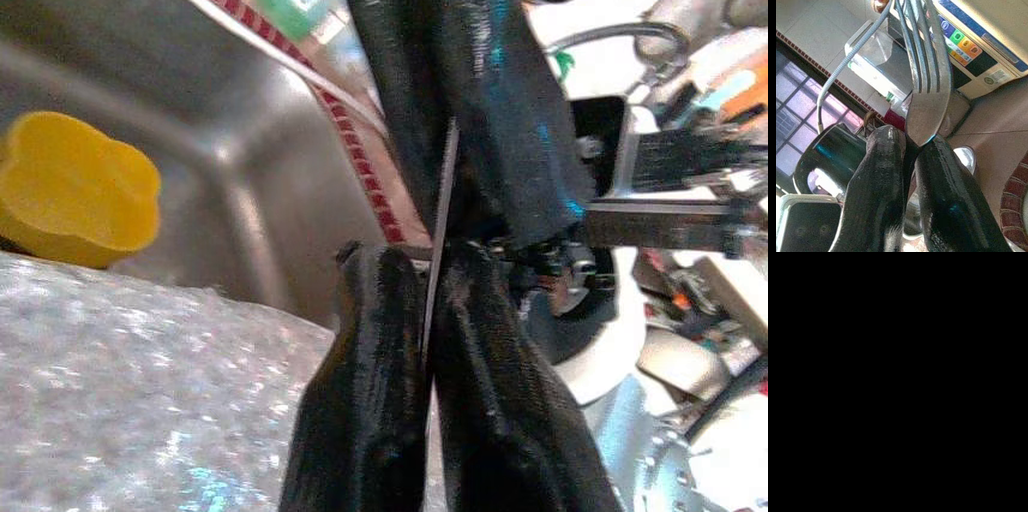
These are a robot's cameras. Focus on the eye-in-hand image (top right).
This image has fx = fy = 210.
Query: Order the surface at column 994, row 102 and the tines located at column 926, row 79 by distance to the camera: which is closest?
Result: tines located at column 926, row 79
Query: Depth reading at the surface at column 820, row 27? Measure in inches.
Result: 38.8
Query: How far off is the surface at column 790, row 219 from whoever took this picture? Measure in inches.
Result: 5.8
